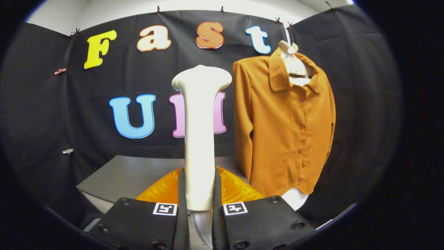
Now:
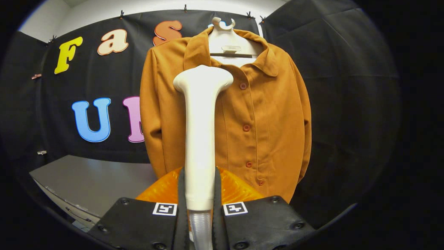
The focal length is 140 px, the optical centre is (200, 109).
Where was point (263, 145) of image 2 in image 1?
[309, 139]
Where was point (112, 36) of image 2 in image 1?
[151, 32]
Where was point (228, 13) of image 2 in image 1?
[261, 18]
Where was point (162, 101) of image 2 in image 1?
[256, 109]
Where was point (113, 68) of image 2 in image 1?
[156, 65]
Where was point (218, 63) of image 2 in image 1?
[291, 83]
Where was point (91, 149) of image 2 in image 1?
[130, 146]
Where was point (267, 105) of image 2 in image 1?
[313, 112]
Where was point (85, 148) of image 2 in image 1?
[123, 145]
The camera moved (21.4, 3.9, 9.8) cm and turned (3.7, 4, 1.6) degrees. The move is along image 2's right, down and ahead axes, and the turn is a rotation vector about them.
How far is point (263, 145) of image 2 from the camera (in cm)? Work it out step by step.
Same point in image 1: (309, 139)
Lens distortion: too large to triangulate
Depth by eye ≈ 28.6 cm
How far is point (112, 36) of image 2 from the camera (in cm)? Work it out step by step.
Same point in image 1: (151, 32)
Lens distortion: too large to triangulate
Depth by eye ≈ 72.0 cm
